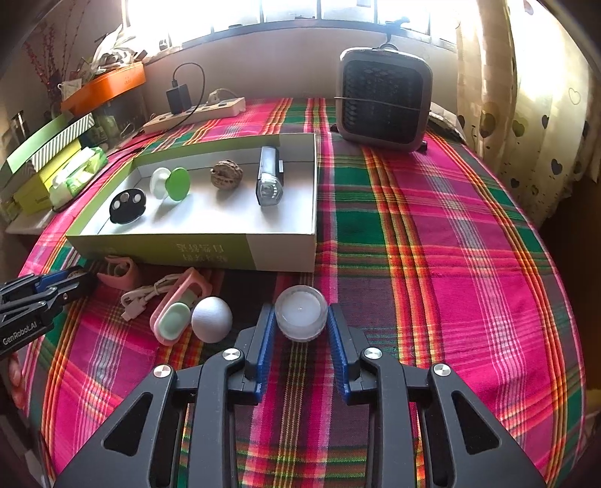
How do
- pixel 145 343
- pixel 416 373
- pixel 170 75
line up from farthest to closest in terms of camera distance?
1. pixel 170 75
2. pixel 145 343
3. pixel 416 373

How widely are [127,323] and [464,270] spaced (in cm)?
24.9

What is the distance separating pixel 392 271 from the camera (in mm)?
146

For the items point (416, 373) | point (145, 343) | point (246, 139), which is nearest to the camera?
point (416, 373)

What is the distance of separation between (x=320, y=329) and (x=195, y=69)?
2.221 ft

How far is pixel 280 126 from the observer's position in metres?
0.32

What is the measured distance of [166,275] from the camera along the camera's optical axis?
15.1cm

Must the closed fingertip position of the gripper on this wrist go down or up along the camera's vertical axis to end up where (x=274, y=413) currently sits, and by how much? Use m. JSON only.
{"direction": "down", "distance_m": 0.045}

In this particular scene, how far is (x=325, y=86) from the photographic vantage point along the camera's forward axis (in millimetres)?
455

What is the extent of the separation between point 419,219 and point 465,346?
0.369ft

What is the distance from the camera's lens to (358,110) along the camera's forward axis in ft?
0.76

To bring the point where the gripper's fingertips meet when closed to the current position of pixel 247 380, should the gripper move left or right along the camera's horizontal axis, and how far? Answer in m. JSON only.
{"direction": "left", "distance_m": 0.019}

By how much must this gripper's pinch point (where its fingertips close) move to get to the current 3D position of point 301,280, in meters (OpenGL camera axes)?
(0.000, 0.018, -0.016)

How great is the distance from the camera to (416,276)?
14.2cm

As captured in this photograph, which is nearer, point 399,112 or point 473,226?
point 473,226

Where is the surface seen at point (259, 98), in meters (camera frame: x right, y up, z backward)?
(-0.102, 0.388, -0.488)

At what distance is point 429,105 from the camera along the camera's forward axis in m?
0.20

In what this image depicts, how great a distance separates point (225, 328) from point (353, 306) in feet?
0.24

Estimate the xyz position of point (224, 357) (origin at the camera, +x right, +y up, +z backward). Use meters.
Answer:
(-0.027, -0.038, -0.073)

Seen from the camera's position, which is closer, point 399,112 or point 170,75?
point 399,112

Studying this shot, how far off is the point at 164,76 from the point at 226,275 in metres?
0.67

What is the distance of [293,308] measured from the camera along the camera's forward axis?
0.11m

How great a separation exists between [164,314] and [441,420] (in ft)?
0.42

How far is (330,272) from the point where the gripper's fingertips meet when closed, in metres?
0.04

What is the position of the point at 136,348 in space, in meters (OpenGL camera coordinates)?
(-0.107, -0.064, -0.114)

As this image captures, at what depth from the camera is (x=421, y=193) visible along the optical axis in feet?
0.66

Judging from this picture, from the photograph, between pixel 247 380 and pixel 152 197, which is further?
pixel 152 197
